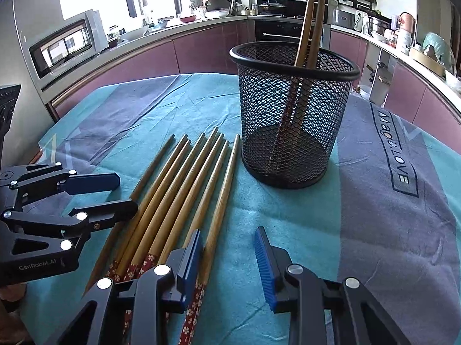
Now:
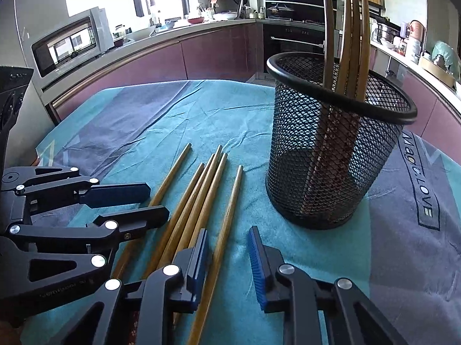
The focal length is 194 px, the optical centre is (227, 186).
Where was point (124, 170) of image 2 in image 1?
[121, 151]
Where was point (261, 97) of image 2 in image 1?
hidden
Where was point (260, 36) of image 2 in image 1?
[252, 32]
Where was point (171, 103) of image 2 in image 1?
[163, 95]
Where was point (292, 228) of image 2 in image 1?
[263, 187]
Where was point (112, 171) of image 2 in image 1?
[111, 153]
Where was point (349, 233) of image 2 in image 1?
[318, 193]
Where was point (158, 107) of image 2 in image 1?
[151, 99]
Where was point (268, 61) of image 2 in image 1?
[231, 50]
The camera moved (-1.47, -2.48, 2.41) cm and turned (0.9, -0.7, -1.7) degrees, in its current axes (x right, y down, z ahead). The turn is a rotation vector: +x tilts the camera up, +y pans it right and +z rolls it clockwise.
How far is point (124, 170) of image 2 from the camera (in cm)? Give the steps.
Match in image 1: (121, 151)
Lens distortion: too large to triangulate
Estimated depth ~ 17.8 cm
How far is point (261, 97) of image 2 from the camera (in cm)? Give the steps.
Match in image 1: hidden, so can't triangulate
Estimated depth ~ 24.0 cm
